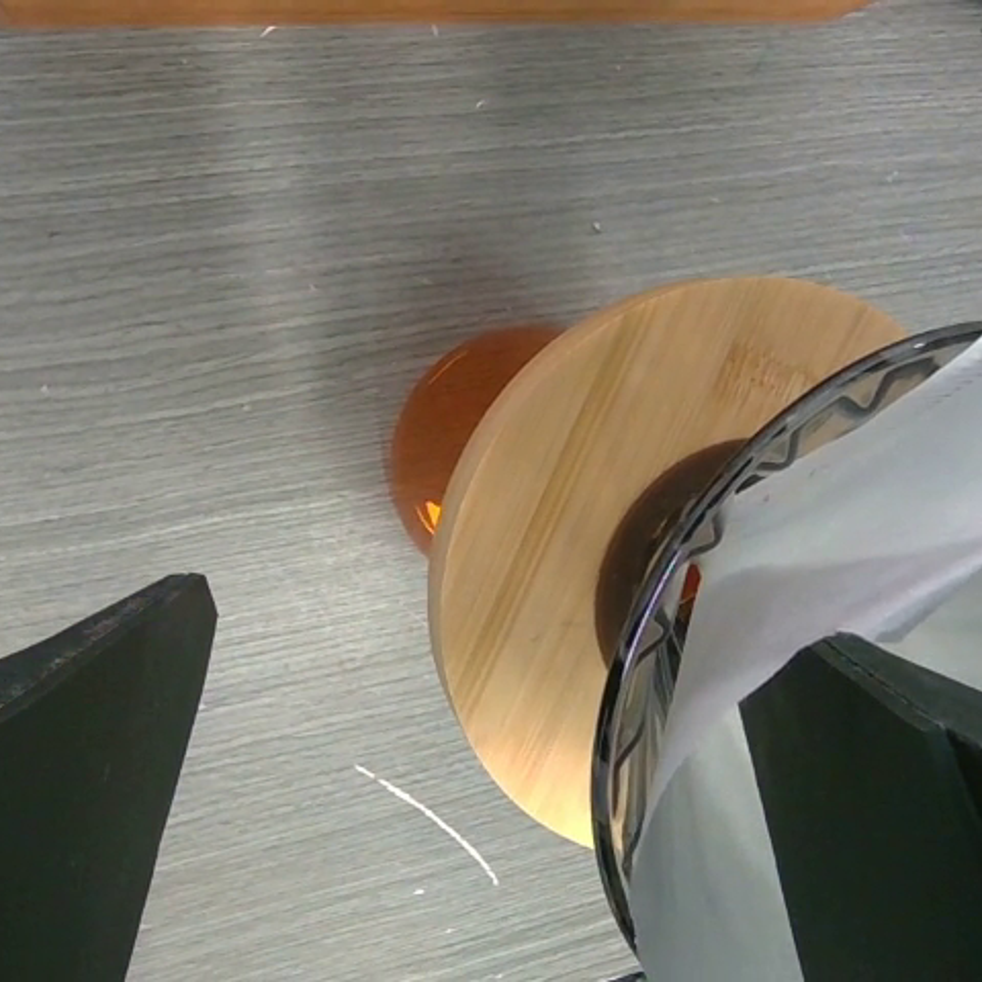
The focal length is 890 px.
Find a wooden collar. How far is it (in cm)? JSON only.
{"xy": [573, 492], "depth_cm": 15.8}
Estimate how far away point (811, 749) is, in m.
0.11
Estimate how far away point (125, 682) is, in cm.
11.4
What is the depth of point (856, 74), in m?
0.31
